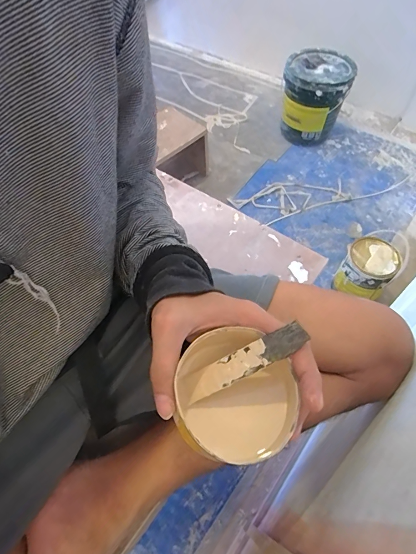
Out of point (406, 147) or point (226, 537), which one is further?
point (406, 147)

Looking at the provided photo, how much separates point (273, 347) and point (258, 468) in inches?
33.63

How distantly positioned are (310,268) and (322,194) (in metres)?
0.977

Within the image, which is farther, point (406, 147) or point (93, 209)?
point (406, 147)

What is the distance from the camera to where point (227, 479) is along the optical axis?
950 millimetres

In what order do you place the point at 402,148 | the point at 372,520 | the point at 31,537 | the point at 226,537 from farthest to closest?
the point at 402,148 → the point at 226,537 → the point at 31,537 → the point at 372,520

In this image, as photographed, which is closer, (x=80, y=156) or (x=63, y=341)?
(x=80, y=156)

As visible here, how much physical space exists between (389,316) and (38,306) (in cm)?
39.2

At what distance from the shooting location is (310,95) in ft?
4.501

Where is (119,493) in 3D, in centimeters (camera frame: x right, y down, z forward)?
(-9.7, 23.9, 37.6)

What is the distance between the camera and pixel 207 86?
188.5cm

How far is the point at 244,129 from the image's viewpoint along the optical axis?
5.549ft

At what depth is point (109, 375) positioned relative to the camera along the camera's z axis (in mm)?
373

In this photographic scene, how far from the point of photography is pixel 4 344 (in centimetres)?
30.5

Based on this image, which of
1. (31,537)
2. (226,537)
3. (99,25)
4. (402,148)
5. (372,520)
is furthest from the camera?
(402,148)

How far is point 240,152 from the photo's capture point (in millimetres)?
1607

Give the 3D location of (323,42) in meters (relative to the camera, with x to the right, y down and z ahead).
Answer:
(0.477, -0.970, 1.414)

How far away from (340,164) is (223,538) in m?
1.468

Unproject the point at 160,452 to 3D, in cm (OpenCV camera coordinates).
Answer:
(-5.5, 20.4, 39.8)

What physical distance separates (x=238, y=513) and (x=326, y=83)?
1474mm

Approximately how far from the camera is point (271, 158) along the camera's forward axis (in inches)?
62.33

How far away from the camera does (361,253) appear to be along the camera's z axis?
1.079 m

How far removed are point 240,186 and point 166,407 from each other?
1404 mm
